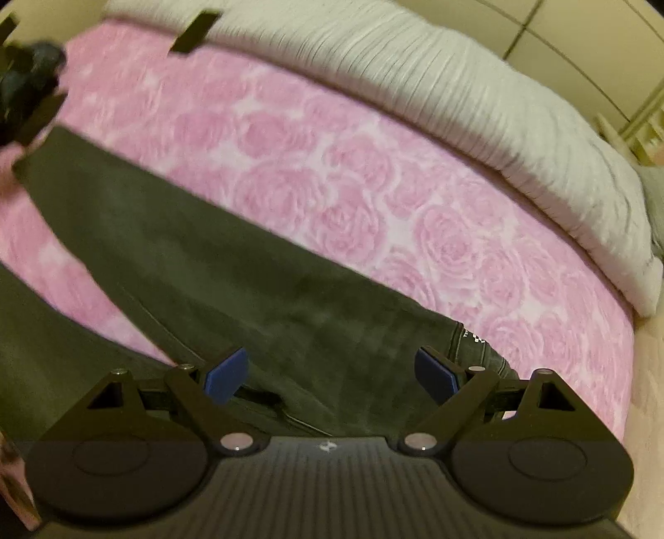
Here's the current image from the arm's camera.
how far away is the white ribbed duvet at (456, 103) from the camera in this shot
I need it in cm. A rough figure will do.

Close to 46 cm.

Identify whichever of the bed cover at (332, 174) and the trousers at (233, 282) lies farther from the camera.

The bed cover sits farther back.

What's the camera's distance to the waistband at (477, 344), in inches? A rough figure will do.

Looks like 14 in.

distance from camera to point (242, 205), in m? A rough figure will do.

Approximately 0.38 m.

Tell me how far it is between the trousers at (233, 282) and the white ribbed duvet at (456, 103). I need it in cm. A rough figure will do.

49 cm

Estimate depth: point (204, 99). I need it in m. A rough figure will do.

I'd estimate 0.45 m.

